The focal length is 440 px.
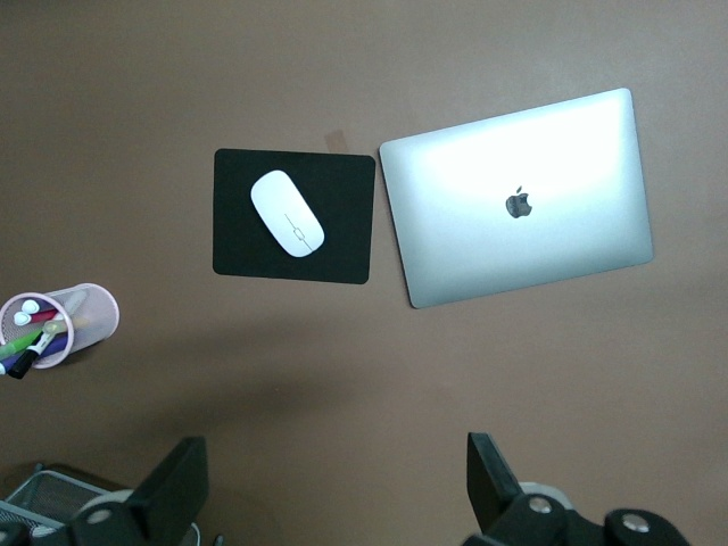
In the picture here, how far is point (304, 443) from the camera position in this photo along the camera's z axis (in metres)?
0.605

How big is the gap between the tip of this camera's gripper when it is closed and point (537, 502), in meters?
0.079

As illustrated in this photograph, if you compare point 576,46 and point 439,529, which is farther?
point 439,529

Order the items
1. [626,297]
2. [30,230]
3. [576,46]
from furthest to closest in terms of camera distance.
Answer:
[30,230]
[626,297]
[576,46]

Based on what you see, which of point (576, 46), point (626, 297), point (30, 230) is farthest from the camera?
point (30, 230)

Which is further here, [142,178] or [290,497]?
[290,497]

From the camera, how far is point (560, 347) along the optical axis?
1.850 ft

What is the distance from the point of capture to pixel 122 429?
0.620 m

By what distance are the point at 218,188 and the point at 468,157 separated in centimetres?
31.6

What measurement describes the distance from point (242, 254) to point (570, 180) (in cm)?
41.9

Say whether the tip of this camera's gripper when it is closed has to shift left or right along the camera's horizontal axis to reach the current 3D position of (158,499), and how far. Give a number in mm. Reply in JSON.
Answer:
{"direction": "left", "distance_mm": 45}

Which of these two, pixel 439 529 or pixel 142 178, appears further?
pixel 439 529

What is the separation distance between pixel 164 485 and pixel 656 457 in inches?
25.90

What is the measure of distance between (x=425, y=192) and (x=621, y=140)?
23.9 cm

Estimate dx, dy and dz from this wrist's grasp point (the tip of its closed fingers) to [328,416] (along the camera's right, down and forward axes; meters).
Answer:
(-0.043, 0.126, 0.433)

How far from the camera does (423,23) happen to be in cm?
52.2

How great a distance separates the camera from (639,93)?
1.696 ft

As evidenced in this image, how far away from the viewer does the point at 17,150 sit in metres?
0.575

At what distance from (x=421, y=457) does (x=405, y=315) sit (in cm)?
19.9

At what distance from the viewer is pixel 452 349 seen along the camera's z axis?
574 millimetres

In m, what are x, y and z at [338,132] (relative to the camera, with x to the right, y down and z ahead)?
(-0.036, -0.180, 0.546)

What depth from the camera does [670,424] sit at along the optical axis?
1.866ft

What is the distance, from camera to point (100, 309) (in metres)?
0.575

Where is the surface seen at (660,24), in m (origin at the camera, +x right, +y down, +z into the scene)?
(0.338, -0.293, 0.506)

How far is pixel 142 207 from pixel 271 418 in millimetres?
329

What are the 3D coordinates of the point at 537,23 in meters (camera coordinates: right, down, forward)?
(0.200, -0.300, 0.514)

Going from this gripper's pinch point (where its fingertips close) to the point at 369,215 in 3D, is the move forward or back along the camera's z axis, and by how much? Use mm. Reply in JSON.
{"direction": "forward", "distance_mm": 393}
